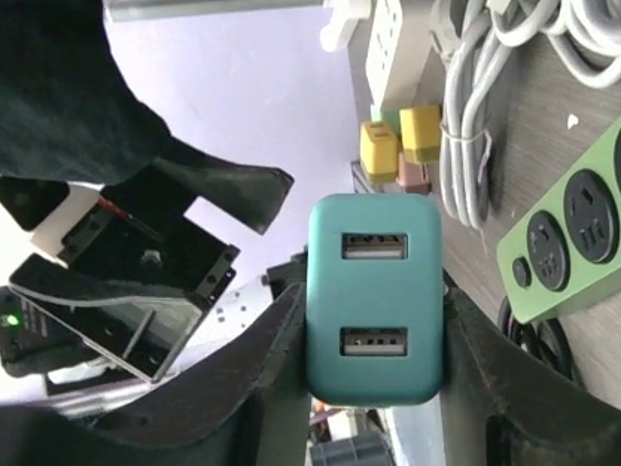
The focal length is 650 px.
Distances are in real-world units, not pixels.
(1) Distance of the spot at (149,252) relative to the spot at (17,344)?
Solution: 11.1 cm
(2) Distance of the spot at (197,26) relative to the spot at (280,179)?
Solution: 58.3 cm
(3) Distance of the spot at (398,75) relative to the spot at (481,374)?
Solution: 46.2 cm
(4) Of the spot at (149,252) and the spot at (481,374), which lies nearer to the camera?
Solution: the spot at (481,374)
(5) How far back from the lens is the spot at (280,179)?
Solution: 38.1 cm
(6) Estimate depth: the spot at (197,26).
Solution: 89.0 cm
(7) Which sits closer to the camera, the spot at (398,75) or the spot at (575,356), in this frame?
Solution: the spot at (575,356)
(8) What is the depth value of the spot at (17,344)?
Solution: 44.7 cm
